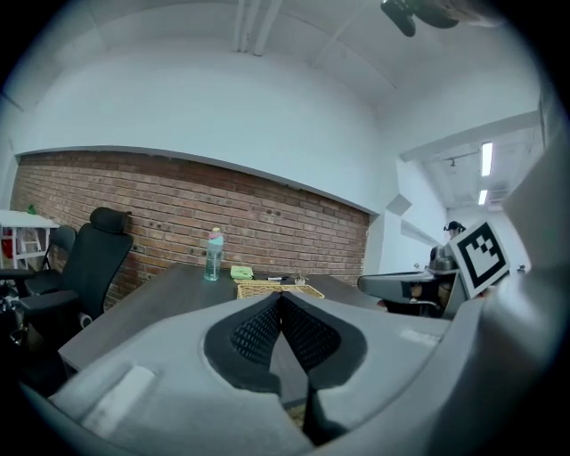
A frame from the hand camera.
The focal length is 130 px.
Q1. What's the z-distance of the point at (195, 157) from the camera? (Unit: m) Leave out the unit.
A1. 0.696

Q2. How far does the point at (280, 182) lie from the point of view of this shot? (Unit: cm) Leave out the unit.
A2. 95.2

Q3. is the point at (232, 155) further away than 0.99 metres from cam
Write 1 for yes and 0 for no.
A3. 0

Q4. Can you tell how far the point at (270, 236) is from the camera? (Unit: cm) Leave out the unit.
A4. 97.6

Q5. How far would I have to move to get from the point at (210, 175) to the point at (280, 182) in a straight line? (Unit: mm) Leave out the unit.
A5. 501

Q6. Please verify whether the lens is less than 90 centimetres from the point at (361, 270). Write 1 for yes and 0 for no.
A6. 0

